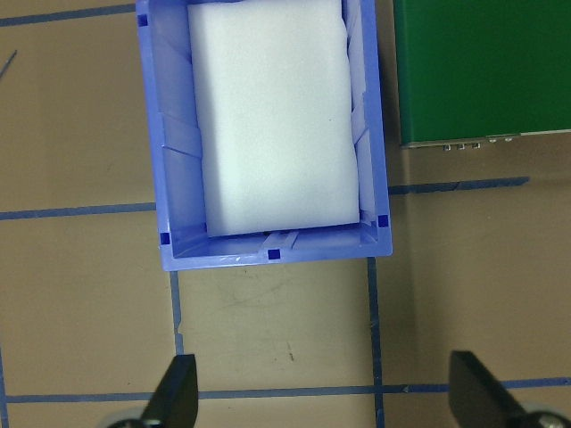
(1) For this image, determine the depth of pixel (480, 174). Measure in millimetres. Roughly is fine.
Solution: 468 mm
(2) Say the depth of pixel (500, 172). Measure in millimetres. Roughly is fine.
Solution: 466 mm
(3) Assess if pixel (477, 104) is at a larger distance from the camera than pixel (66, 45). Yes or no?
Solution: No
